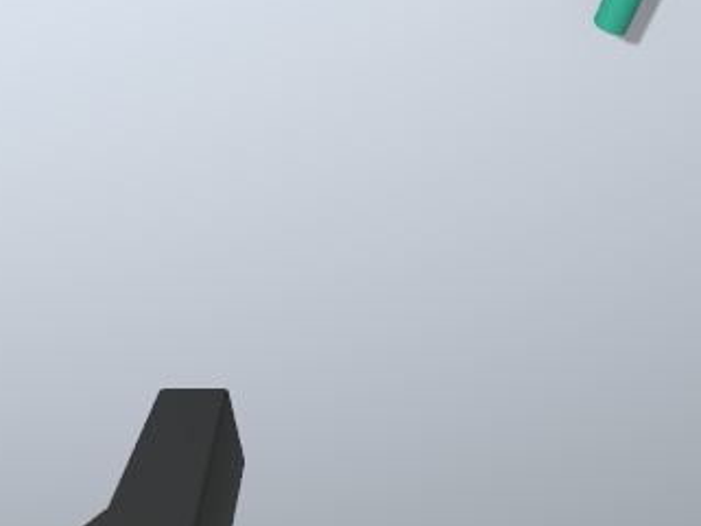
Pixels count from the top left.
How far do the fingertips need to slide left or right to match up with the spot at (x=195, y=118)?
11.7 cm left

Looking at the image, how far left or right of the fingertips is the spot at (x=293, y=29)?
6.9 cm left

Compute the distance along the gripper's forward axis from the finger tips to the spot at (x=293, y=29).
~25.8 cm

